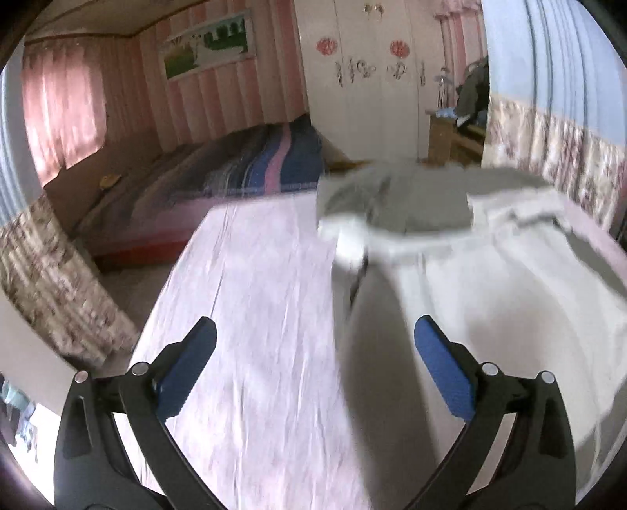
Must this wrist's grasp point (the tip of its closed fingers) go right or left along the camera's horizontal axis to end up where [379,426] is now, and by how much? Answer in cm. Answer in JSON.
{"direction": "right", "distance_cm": 5.6}

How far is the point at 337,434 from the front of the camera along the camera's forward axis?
0.160 metres

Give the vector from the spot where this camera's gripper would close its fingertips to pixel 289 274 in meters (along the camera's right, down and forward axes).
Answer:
(-0.033, -0.005, 0.193)

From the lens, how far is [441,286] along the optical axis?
27.3 cm

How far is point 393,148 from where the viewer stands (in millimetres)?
2461

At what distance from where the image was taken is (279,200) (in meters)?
0.501

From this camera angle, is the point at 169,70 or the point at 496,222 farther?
the point at 169,70

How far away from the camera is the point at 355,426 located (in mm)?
163

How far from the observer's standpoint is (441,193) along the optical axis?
1.263 ft

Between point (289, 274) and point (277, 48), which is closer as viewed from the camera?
point (289, 274)

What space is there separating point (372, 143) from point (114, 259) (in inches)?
109.16

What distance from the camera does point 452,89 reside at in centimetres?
191.6

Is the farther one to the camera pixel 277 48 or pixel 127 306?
pixel 277 48

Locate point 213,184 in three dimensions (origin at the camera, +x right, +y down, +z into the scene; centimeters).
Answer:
(-56.4, -37.8, 125.3)

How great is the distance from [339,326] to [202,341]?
171mm

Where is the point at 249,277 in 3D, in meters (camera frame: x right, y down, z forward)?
(-0.090, 0.035, 0.328)

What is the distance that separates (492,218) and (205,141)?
3.182 metres

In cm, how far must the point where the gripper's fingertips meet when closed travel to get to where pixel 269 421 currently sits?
12.9

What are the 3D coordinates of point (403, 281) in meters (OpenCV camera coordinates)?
(0.113, 0.038, 0.290)

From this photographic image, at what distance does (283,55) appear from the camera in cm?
220.9

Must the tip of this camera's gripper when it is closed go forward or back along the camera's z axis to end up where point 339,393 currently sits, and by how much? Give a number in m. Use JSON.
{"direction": "forward", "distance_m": 0.061}

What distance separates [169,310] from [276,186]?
3.433 ft

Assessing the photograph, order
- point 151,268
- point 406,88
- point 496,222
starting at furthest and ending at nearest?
1. point 406,88
2. point 151,268
3. point 496,222

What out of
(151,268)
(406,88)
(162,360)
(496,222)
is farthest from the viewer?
(406,88)

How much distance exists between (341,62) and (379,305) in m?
2.566

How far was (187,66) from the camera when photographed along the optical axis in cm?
212.7

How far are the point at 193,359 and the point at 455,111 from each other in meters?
2.041
